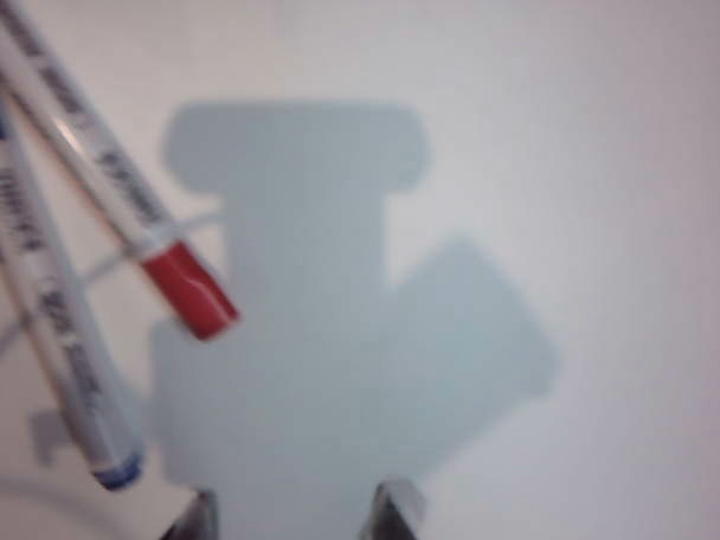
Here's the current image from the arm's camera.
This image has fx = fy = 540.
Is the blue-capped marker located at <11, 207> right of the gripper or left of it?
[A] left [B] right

[A]

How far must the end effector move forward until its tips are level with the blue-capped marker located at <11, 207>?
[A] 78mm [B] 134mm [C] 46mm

[A]

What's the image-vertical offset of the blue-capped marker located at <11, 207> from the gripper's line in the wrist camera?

Up: 19mm

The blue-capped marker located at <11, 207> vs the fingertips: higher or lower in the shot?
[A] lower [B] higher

[B]

